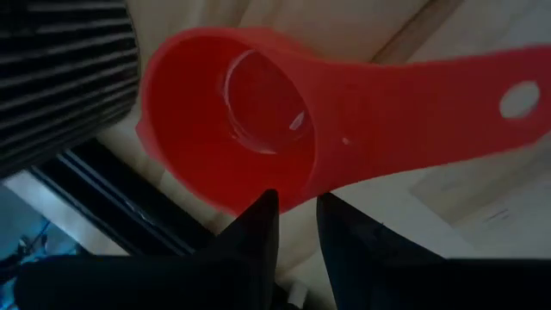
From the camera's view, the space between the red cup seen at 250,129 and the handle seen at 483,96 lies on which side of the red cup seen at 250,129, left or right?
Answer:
right
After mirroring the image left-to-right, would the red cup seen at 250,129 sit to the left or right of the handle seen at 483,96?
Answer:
right
